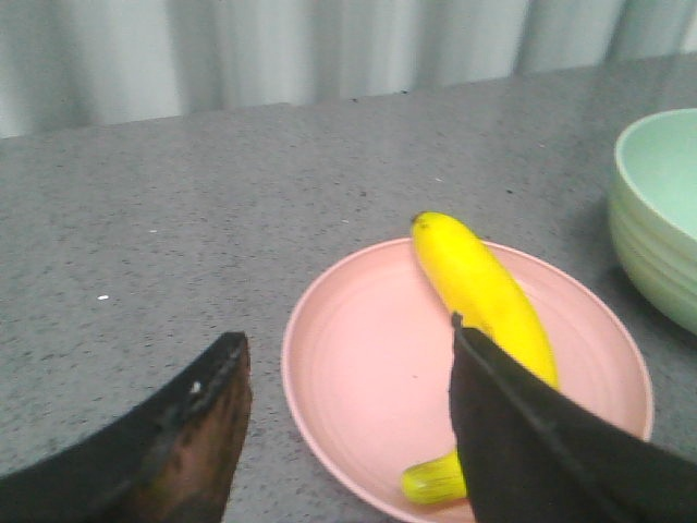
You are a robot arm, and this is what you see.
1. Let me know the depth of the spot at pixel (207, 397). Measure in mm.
Maybe 83 mm.
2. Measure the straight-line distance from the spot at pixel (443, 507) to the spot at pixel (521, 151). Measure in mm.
I get 375 mm.
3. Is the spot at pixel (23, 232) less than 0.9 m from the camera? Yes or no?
Yes
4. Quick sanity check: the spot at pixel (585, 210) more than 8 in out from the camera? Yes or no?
Yes
